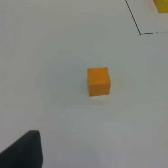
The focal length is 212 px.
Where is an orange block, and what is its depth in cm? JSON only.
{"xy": [99, 81], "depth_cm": 39.5}
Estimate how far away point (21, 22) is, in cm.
55.5
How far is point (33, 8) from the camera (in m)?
0.592
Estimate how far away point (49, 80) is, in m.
0.447
